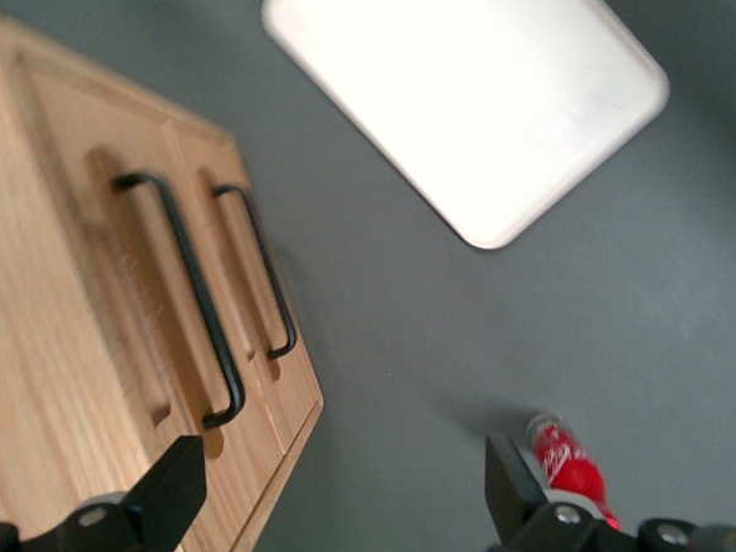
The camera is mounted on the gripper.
distance from camera to pixel [30, 125]? 23.4 centimeters
Work out how far pixel [15, 35] is from the camera's viewpoint. 24.5 centimeters
What depth does the camera see pixel [503, 269] at? 54.9 centimeters
If you stretched a string from pixel [30, 125] straight to pixel [350, 439], how long would it be? 47.8 centimeters
